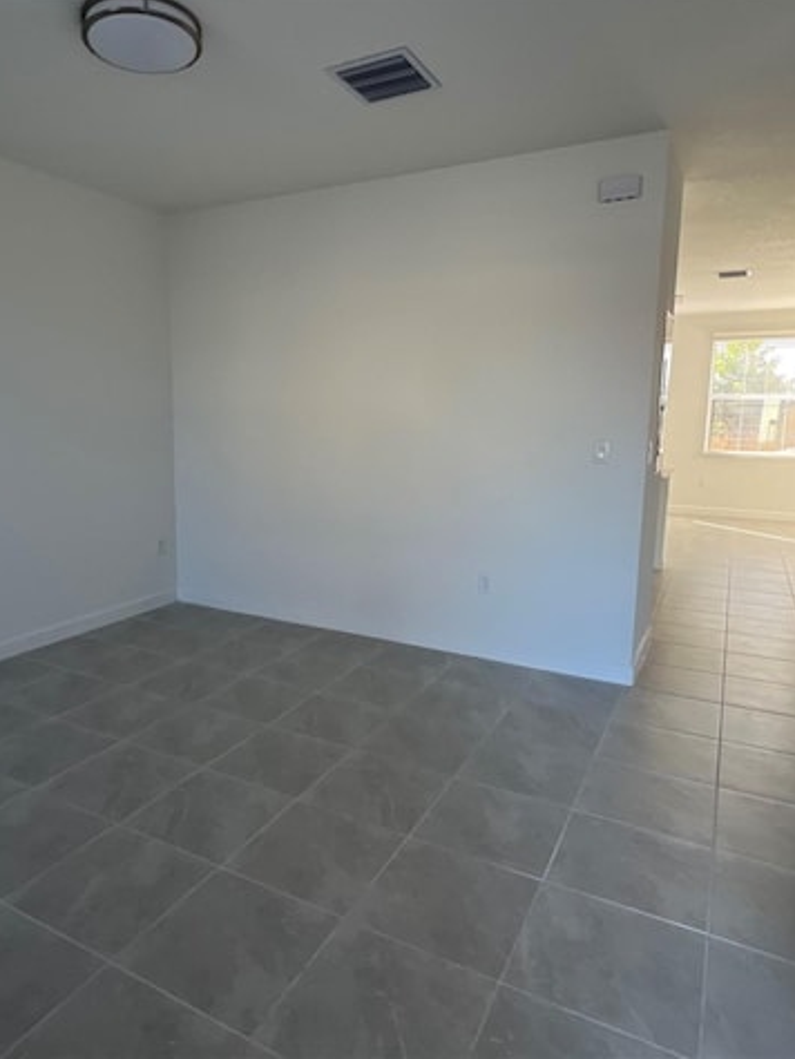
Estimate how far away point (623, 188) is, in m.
3.202
